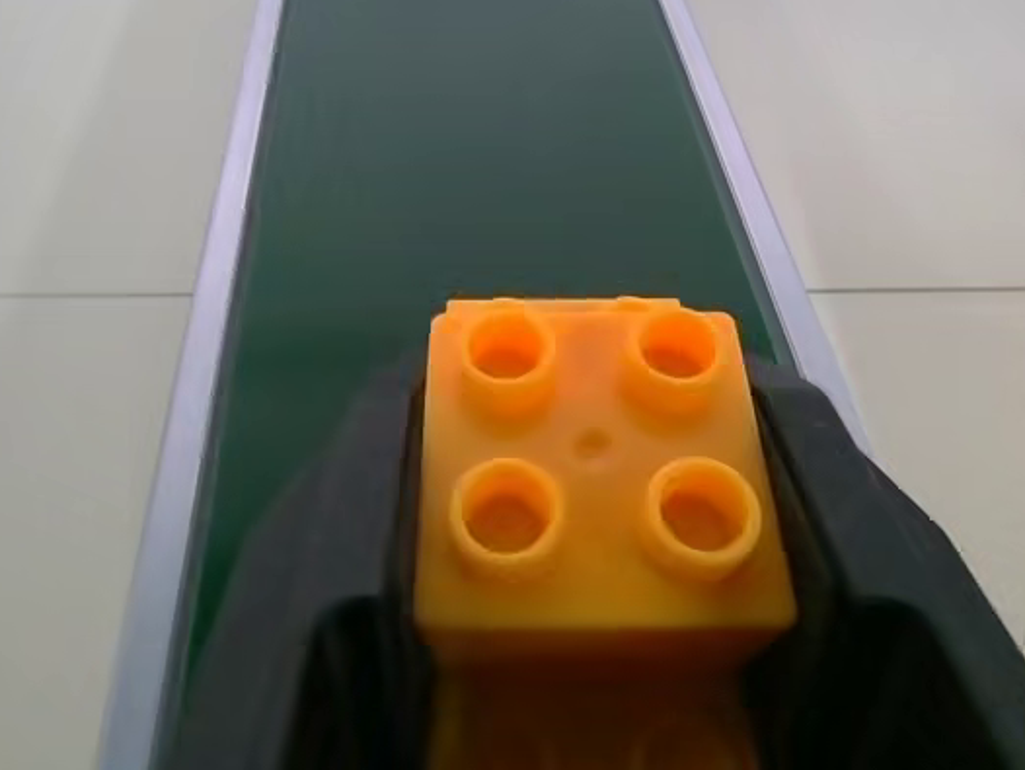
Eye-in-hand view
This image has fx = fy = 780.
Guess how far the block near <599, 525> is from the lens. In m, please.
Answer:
about 0.066m
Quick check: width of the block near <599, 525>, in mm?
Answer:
about 31mm
